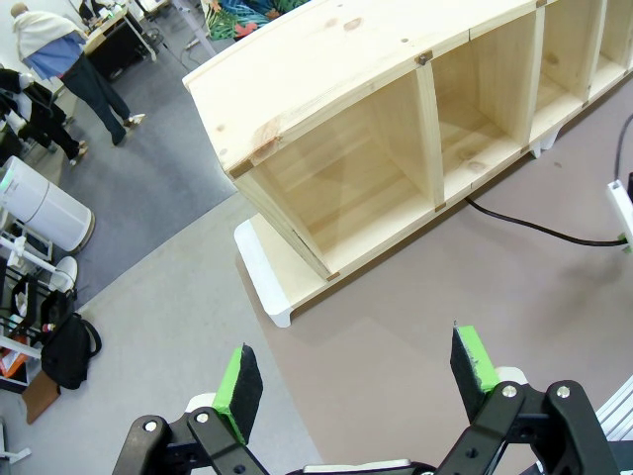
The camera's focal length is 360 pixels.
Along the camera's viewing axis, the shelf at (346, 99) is 29 centimeters out.
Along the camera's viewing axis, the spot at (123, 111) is 271 centimeters out.
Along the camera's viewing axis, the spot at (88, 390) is 176 centimeters out.
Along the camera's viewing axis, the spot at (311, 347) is 55 centimeters out.
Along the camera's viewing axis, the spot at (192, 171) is 223 centimeters out.
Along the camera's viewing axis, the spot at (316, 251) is 46 centimeters out.
